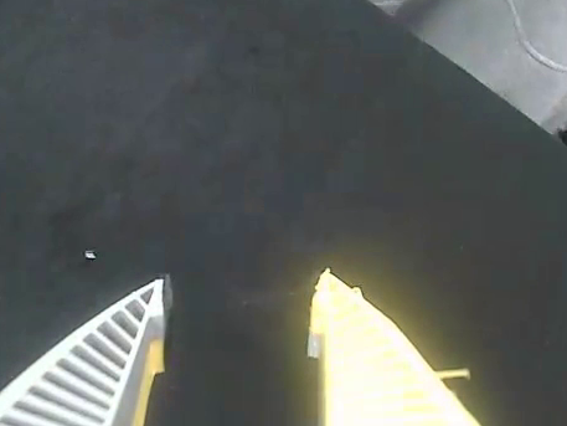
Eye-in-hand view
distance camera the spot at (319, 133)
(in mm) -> 360 millimeters
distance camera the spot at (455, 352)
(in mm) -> 352 millimeters
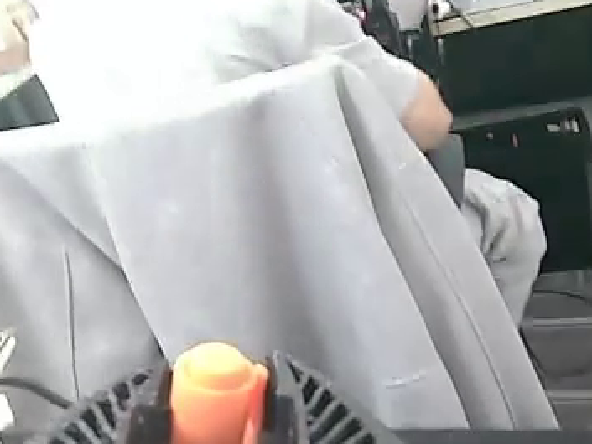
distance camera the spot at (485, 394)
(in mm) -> 706 millimeters
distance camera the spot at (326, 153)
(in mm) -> 635 millimeters
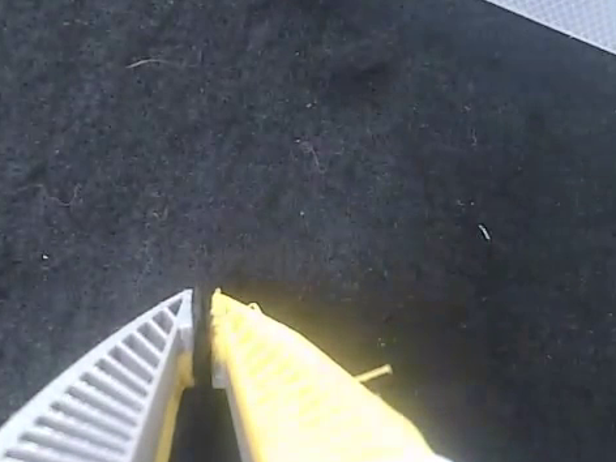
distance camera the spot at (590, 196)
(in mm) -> 172 millimeters
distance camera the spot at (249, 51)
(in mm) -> 167 millimeters
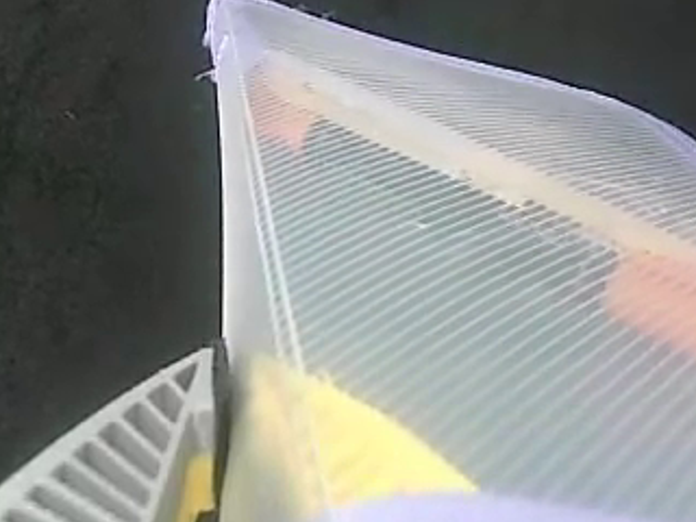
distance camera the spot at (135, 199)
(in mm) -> 258 millimeters
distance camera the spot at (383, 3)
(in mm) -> 266 millimeters
